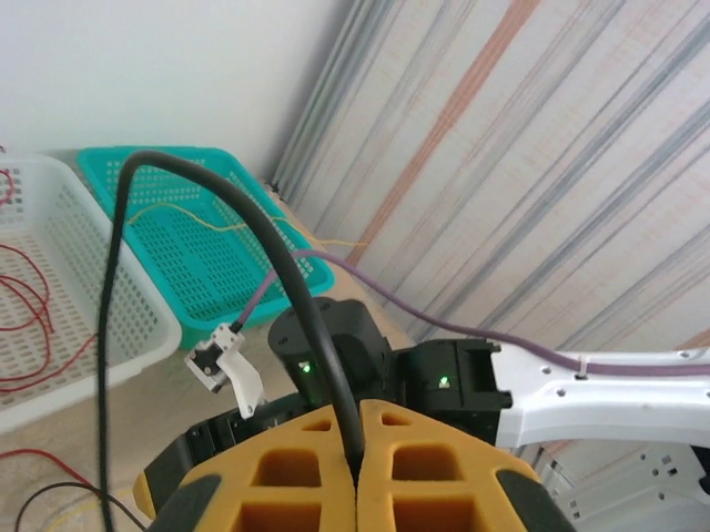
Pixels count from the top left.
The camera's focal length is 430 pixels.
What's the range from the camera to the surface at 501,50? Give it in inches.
27.0in
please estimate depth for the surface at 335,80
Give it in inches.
34.4in
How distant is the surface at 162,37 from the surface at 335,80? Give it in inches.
13.6in
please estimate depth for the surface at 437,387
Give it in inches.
12.3in
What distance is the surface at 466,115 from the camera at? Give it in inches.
29.2in
